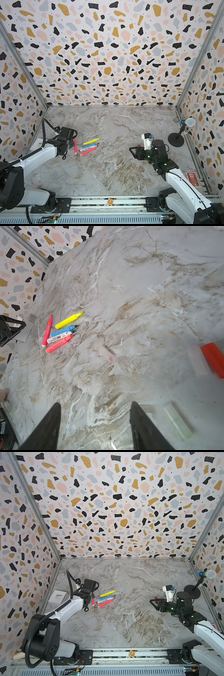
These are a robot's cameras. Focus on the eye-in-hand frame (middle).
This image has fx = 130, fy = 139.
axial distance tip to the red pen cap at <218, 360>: 2 inches.
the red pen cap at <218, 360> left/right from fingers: 6 inches right.
